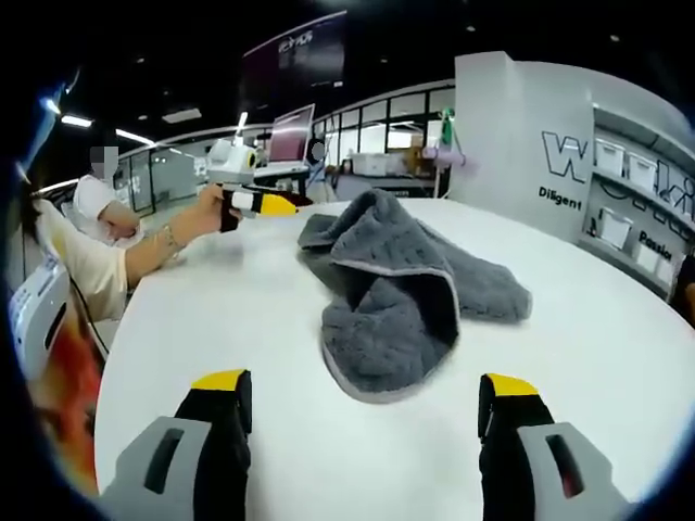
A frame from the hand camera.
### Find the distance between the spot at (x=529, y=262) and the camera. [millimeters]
401 mm.

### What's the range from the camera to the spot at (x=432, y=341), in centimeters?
17.8 cm.

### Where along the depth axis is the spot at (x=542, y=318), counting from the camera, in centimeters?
22.7 cm.

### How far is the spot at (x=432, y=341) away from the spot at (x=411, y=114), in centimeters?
445.2 cm.

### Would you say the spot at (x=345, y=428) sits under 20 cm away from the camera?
Yes.

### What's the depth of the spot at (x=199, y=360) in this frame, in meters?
0.158 m.

